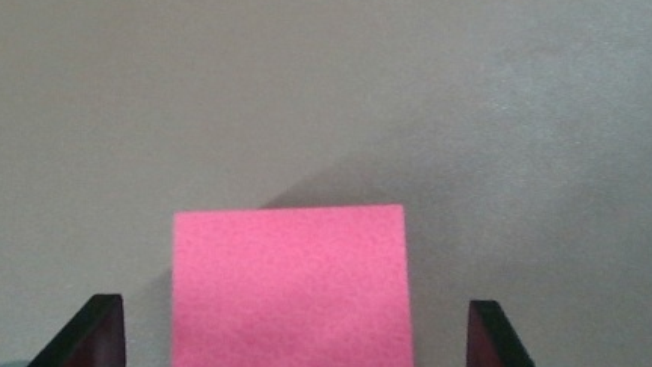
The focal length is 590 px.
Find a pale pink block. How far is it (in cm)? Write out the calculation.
Pixel: (293, 336)
Endpoints: (173, 341), (411, 333)
Size in pixels = sqrt((411 - 173)^2 + (341 - 333)^2) = 238 px
Real size: about 5.6 cm
Distance from the camera = focal length * real size / size in pixels = 590 * 5.6 / 238 = 13.9 cm
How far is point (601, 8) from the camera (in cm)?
22.9
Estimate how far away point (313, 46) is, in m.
0.226
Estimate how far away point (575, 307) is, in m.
0.198
